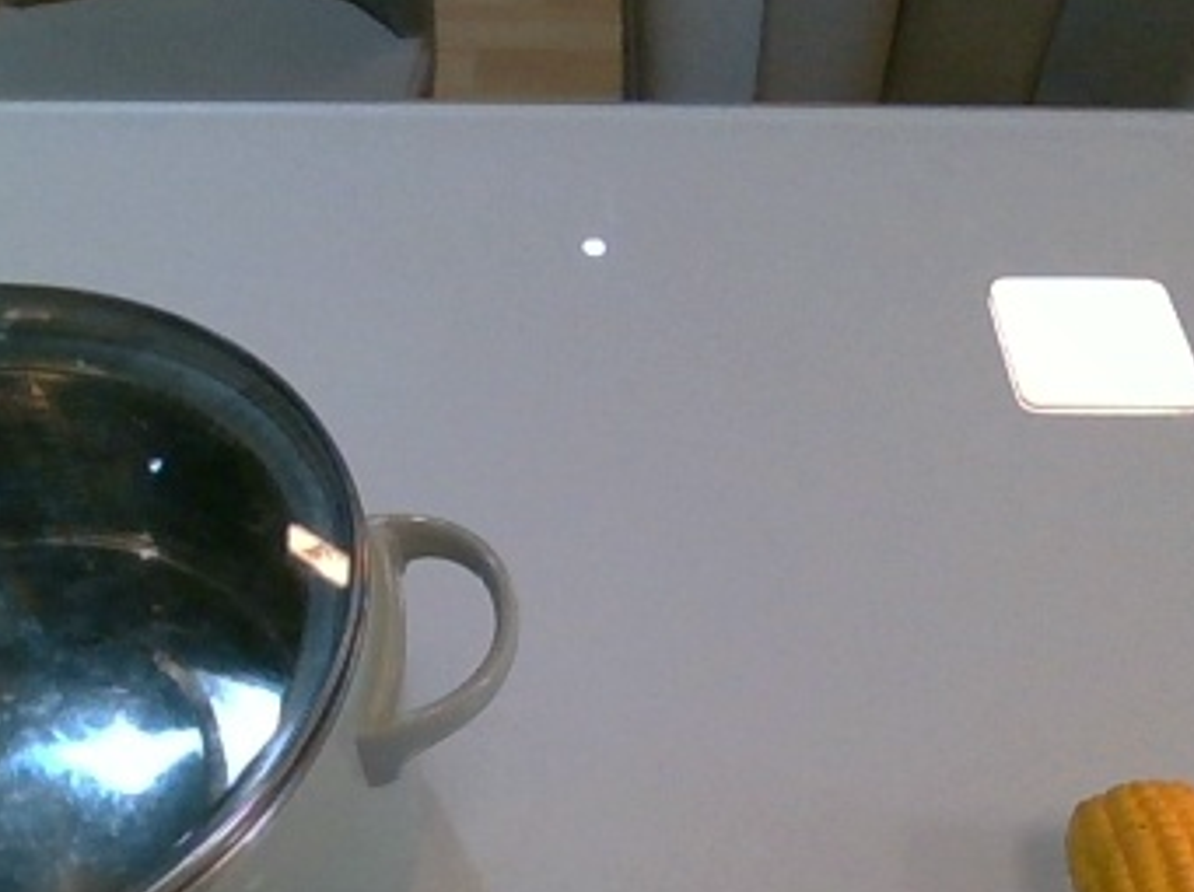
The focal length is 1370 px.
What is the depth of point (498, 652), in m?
0.346
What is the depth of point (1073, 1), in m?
1.089
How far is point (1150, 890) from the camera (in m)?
0.398
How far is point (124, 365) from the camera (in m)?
0.408
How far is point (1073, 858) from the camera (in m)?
0.428
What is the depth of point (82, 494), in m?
0.406
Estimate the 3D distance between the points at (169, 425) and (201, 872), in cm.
16.2
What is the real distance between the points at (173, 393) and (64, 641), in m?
0.119
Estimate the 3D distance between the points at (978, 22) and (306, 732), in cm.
102.2
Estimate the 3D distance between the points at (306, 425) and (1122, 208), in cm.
43.5
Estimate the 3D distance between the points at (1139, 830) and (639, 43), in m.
0.862
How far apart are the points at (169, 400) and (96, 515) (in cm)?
4.1
